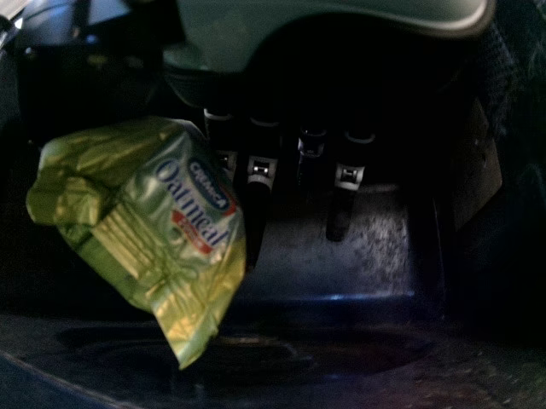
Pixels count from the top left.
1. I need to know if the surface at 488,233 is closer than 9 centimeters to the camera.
no
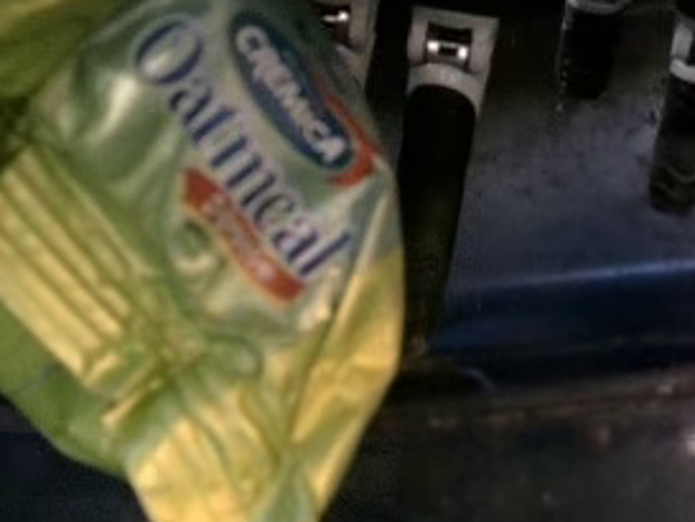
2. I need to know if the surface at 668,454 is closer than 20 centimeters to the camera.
yes
